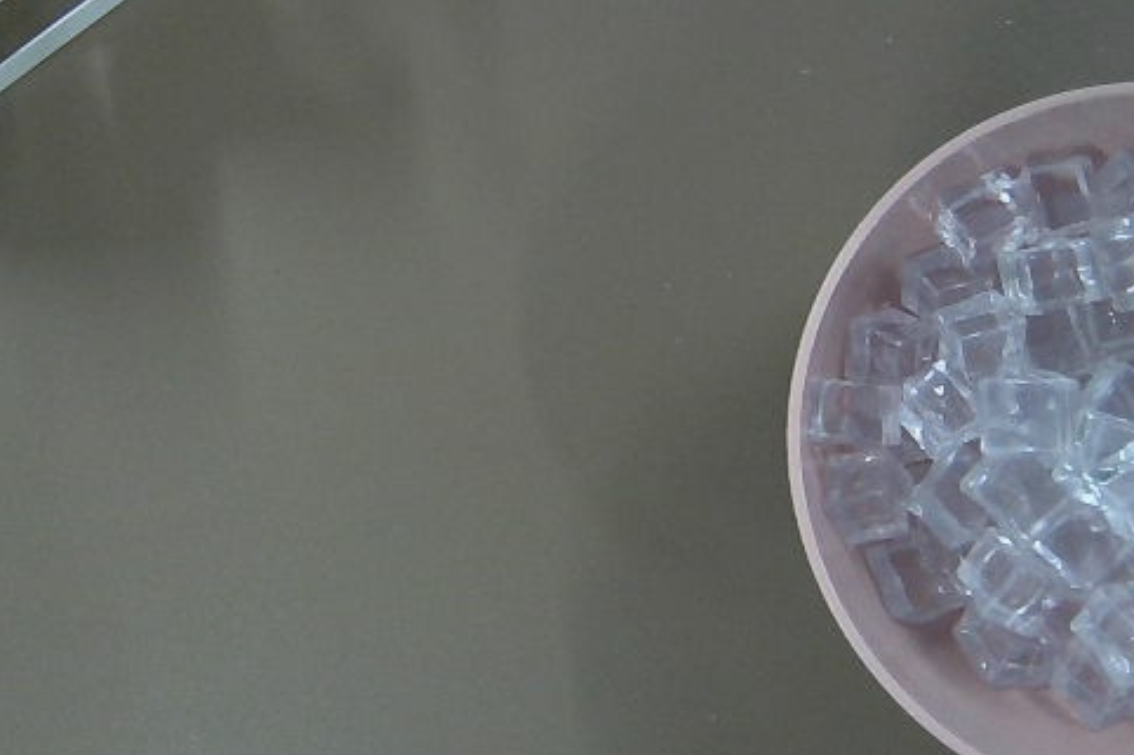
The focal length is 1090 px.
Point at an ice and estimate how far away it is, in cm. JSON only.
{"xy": [866, 483], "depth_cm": 35.0}
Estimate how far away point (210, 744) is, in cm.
41.3
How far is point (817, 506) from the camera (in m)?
0.34
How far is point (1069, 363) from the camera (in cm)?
34.0
